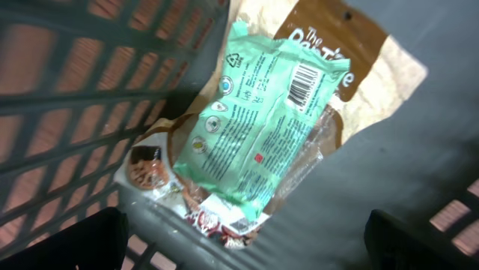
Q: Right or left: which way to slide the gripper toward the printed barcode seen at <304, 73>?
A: It's right for the printed barcode seen at <304, 73>.
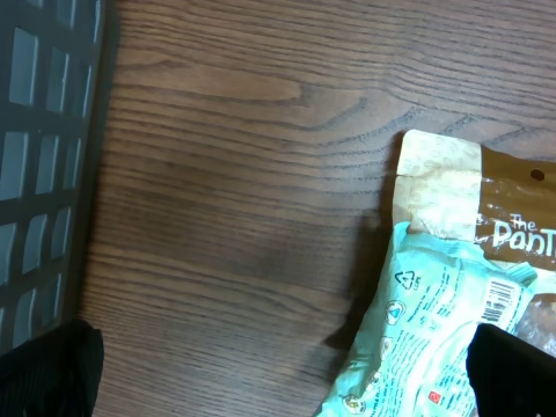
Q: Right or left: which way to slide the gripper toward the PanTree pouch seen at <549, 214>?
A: It's right for the PanTree pouch seen at <549, 214>.
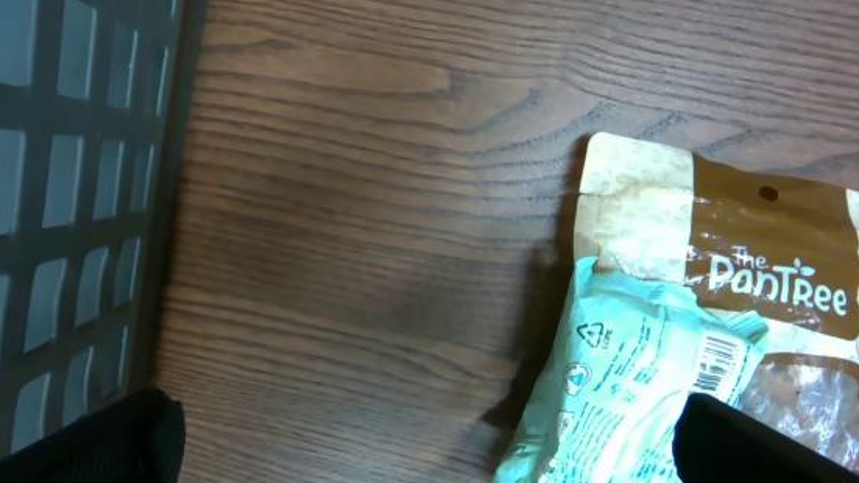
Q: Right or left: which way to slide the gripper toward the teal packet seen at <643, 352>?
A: It's right for the teal packet seen at <643, 352>.
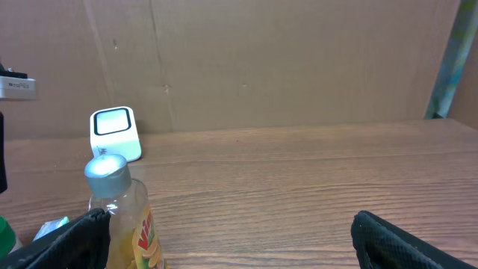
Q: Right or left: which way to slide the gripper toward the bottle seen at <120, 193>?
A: It's left for the bottle seen at <120, 193>.
